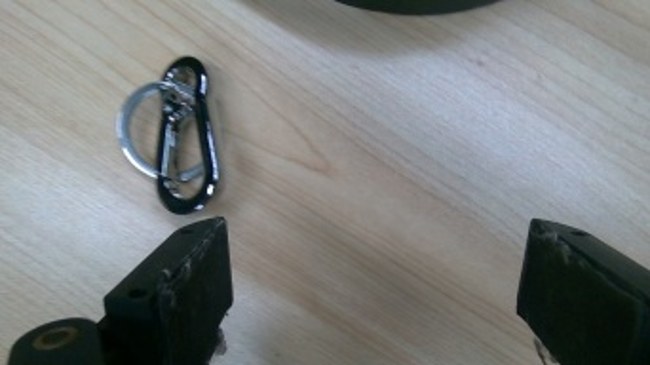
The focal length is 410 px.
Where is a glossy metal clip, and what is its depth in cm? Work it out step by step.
Pixel: (181, 88)
Opposite edges: (159, 81), (174, 211)
Span in the image = √((174 - 159)² + (211 - 81)²) = 131 px
Physical span ≈ 4.0 cm
Depth = focal length × physical span / span in the image = 410 × 4.0 / 131 = 12.5 cm
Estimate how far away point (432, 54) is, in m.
0.13
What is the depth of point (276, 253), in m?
0.13
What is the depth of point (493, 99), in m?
0.13
